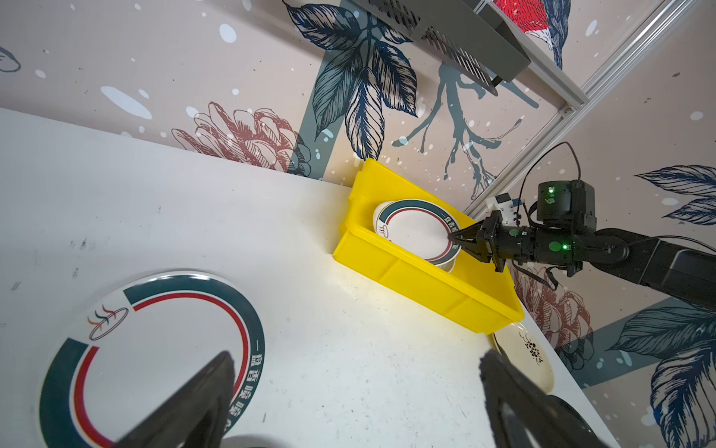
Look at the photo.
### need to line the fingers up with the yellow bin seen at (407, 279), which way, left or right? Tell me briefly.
Right, no doubt.

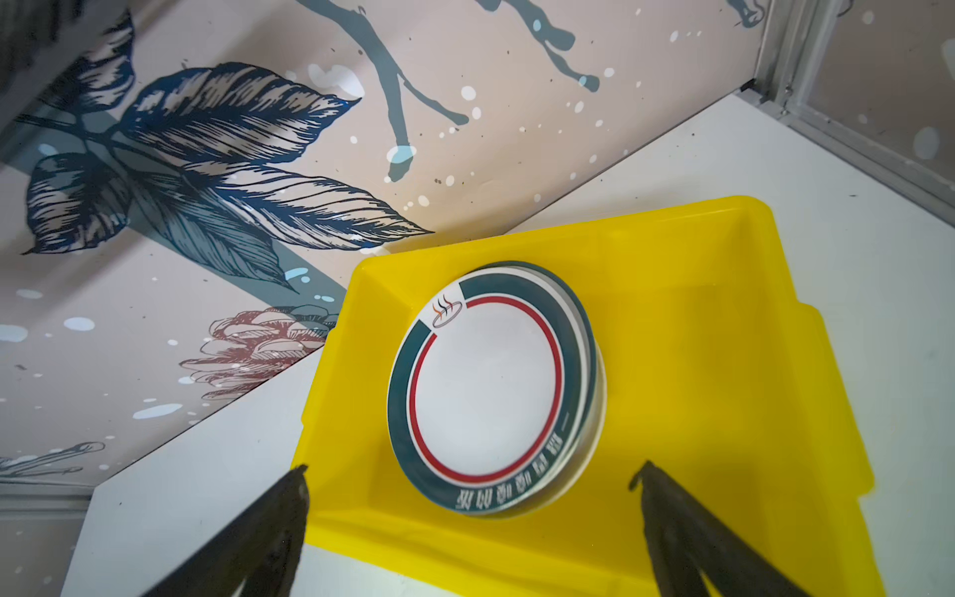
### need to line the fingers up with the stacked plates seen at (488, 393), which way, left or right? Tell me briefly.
Right, no doubt.

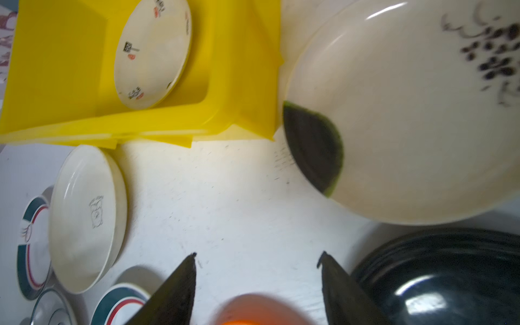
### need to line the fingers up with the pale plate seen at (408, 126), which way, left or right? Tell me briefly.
Right, no doubt.

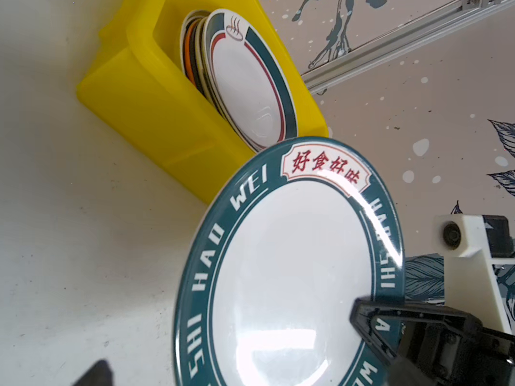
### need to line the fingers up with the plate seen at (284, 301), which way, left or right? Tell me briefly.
Right, no doubt.

